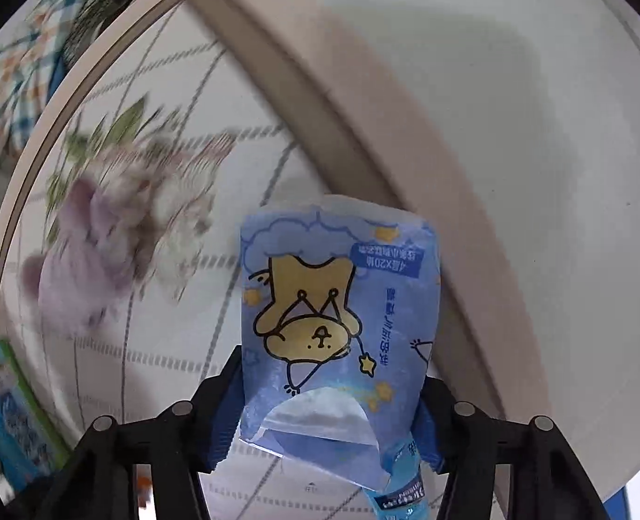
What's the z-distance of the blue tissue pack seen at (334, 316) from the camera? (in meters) The depth is 0.080 m.
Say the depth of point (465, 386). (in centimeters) About 11.0 cm.
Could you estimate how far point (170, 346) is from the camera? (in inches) Around 5.0 in.
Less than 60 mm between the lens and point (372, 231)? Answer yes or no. No
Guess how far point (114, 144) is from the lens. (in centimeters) Close to 11.5 cm.
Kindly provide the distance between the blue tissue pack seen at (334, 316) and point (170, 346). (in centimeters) I'd say 9.5 cm.
